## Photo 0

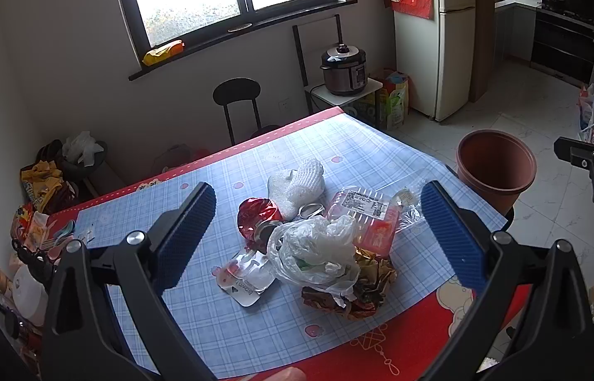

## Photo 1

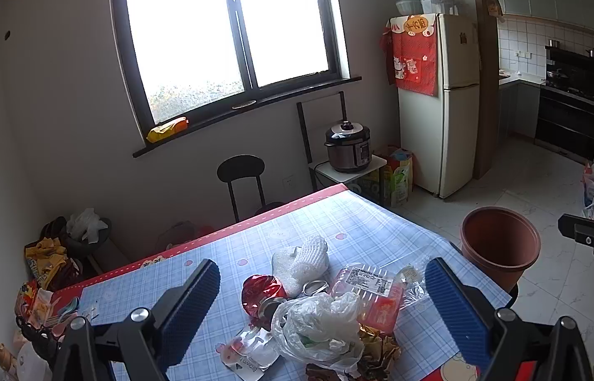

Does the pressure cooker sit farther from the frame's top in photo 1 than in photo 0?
Yes.
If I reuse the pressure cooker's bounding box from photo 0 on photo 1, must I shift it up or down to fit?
Down.
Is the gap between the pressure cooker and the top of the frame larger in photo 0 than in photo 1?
No.
